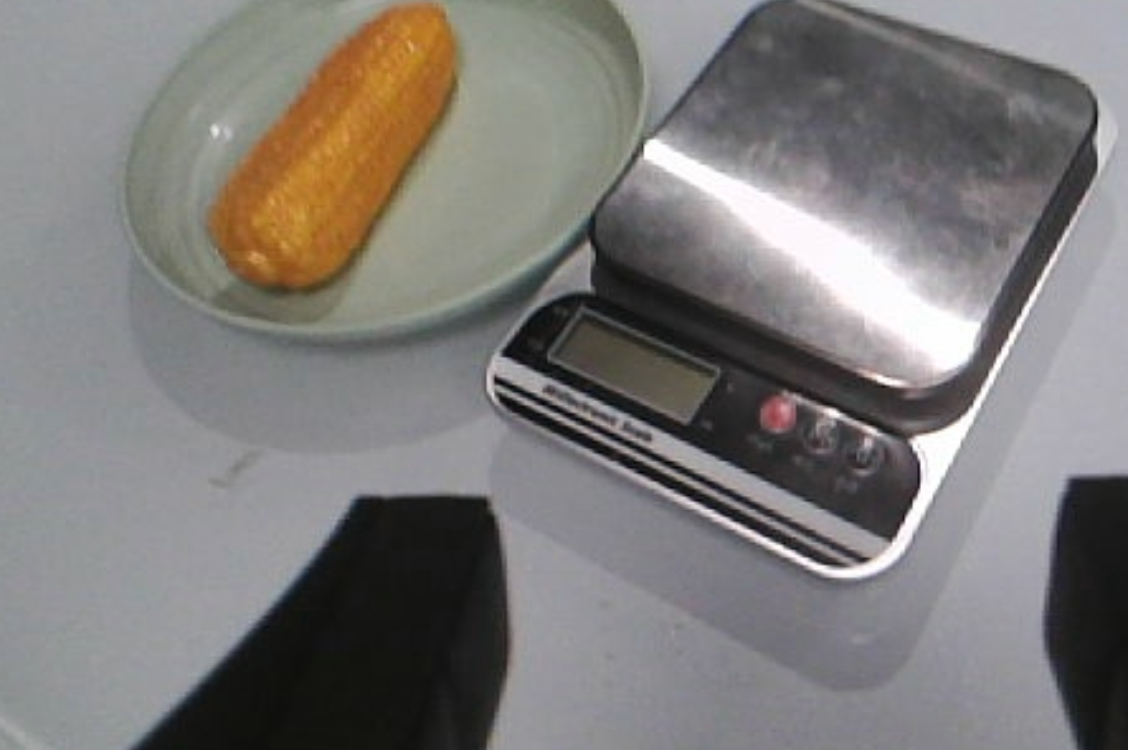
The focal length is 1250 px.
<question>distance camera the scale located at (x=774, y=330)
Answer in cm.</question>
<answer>37.8 cm</answer>
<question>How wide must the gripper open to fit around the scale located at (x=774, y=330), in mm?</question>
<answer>140 mm</answer>
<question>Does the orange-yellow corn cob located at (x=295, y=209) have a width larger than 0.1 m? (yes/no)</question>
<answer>No</answer>
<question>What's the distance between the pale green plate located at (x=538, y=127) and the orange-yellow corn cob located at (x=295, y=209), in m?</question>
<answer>0.101 m</answer>
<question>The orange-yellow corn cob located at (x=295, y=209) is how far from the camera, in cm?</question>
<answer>42.4 cm</answer>
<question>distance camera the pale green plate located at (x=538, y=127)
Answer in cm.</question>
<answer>48.7 cm</answer>
